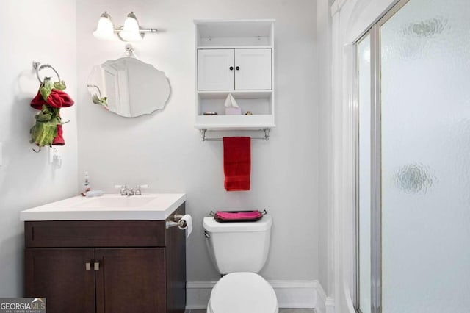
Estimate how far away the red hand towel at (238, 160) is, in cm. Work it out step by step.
Opposite edges: (236, 136), (236, 191)
Real size ≈ 38.2 cm
Size in the image = 191 - 136 = 55 px
Focal length ≈ 270 px
Depth = focal length * real size / size in the image = 270 * 38.2 / 55 = 187.5 cm
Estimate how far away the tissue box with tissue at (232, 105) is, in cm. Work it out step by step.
Opposite edges: (230, 93), (230, 115)
Real size ≈ 14.8 cm
Size in the image = 115 - 93 = 22 px
Depth = focal length * real size / size in the image = 270 * 14.8 / 22 = 181.6 cm
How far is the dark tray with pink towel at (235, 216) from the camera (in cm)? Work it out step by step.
Opposite edges: (211, 214), (267, 213)
Real size ≈ 37.8 cm
Size in the image = sqrt((267 - 211)^2 + (214 - 213)^2) = 56 px
Depth = focal length * real size / size in the image = 270 * 37.8 / 56 = 182.2 cm
